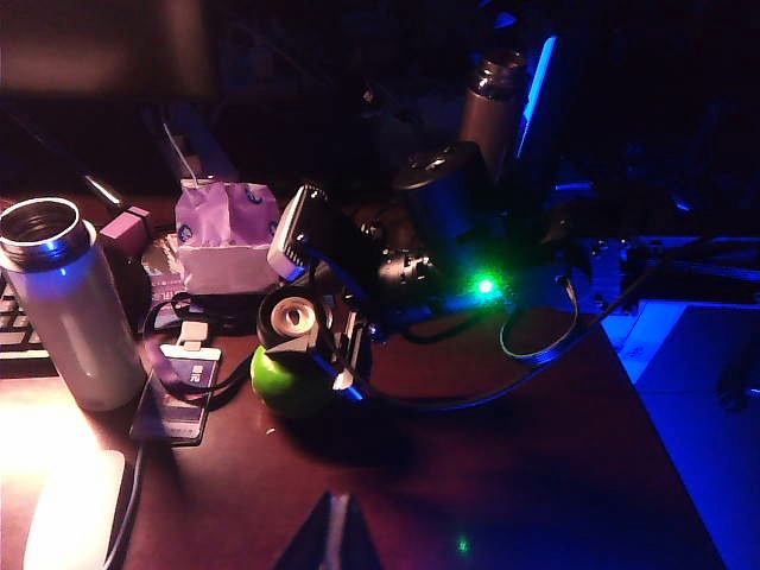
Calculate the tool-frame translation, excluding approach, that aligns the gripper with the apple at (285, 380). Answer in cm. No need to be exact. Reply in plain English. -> To center the apple at (285, 380) on the tool axis, the gripper moves 8 centimeters to the left and 22 centimeters down.
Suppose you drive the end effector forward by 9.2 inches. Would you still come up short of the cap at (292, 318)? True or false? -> true
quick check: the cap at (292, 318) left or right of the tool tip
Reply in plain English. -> To reach the cap at (292, 318), the hand has to go left.
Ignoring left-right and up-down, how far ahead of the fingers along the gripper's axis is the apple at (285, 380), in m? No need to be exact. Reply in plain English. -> For the fingertips to be even with the apple at (285, 380), the arm must advance 0.30 meters.
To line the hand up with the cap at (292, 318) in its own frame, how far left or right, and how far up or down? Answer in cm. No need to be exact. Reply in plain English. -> Aligning the claw with the cap at (292, 318) in the gripper's frame takes 8 centimeters to the left and 17 centimeters down.
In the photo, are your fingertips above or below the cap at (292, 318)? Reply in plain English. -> The fingertips appear below the cap at (292, 318) in the photo.
